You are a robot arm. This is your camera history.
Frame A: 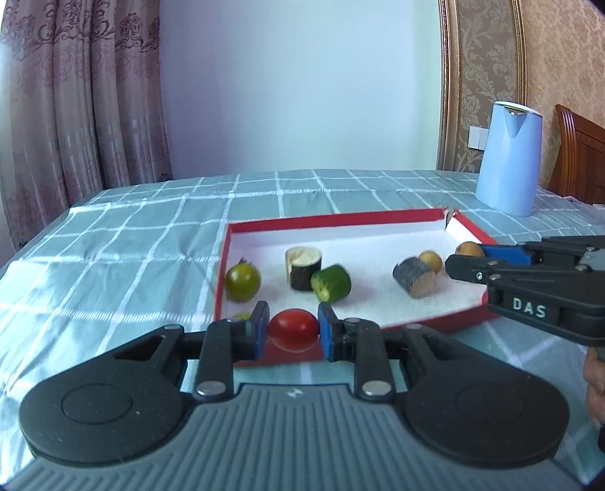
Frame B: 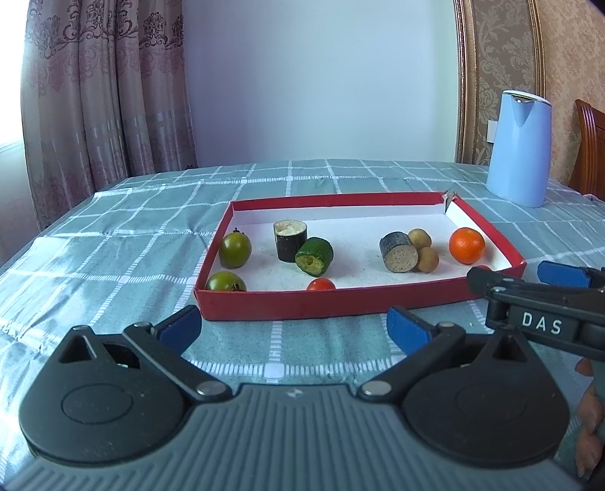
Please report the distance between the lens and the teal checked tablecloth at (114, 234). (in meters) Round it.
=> 0.38
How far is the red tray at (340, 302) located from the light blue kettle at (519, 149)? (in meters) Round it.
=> 0.51
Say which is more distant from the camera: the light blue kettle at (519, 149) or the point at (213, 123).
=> point at (213, 123)
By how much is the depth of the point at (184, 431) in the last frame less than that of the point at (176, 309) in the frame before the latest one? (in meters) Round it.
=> 0.21
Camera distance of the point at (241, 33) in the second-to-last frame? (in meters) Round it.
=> 0.95
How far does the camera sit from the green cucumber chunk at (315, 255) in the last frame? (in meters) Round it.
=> 0.26
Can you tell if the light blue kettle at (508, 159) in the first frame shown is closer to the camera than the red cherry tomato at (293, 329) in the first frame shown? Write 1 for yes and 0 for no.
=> 0
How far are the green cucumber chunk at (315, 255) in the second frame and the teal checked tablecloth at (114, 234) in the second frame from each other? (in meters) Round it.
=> 0.32
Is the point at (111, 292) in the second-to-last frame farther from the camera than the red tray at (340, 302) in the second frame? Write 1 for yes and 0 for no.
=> 1
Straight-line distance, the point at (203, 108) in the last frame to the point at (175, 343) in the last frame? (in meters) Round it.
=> 1.37
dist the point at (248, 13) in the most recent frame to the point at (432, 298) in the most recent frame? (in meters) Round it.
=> 1.33
